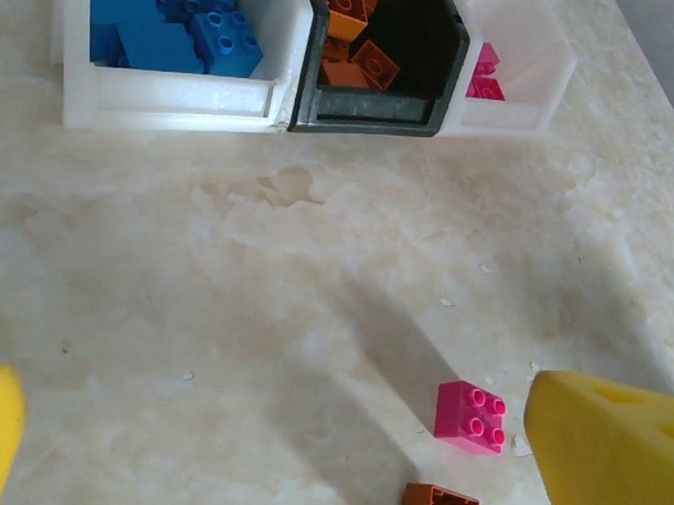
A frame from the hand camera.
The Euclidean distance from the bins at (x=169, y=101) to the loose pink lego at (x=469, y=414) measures 233mm.
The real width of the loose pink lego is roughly 37mm.
